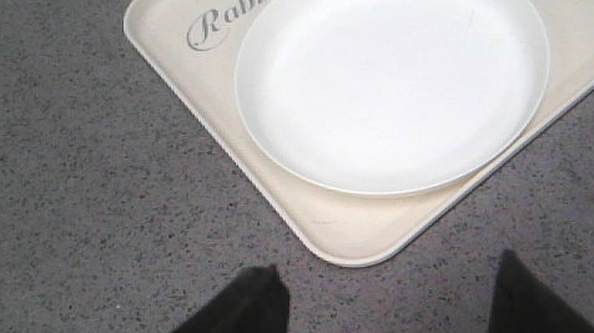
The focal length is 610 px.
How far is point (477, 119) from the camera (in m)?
0.349
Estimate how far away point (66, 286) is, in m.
0.328
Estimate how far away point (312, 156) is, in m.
0.347
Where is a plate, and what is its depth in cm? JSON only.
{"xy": [394, 67], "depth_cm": 37.4}
